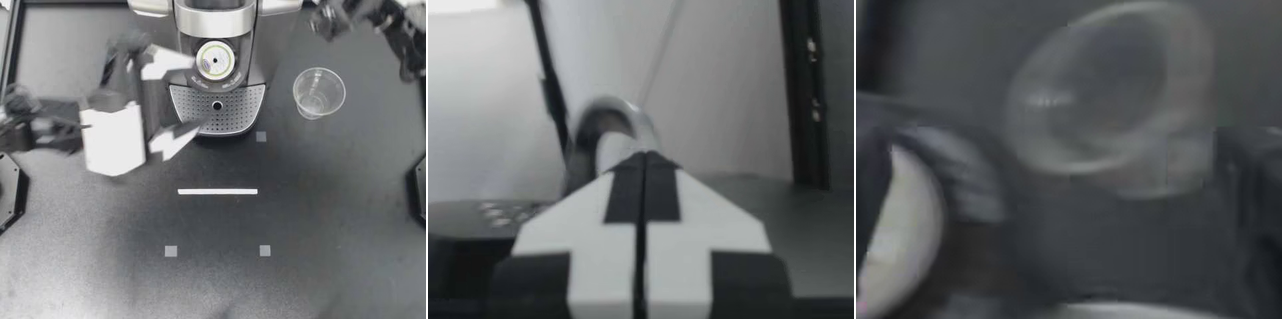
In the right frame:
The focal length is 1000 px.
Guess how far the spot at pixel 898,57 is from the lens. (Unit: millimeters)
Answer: 629 millimeters
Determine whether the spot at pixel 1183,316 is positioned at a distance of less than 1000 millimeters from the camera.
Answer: Yep
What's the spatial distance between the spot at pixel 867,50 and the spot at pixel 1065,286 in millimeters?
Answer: 246 millimeters
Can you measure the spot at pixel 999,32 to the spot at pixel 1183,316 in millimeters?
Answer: 223 millimeters
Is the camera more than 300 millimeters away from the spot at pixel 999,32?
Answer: Yep
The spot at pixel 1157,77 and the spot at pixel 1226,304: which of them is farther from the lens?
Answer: The spot at pixel 1157,77
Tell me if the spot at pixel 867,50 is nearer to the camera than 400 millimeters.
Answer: Nope
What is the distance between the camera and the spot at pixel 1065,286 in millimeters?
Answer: 485 millimeters
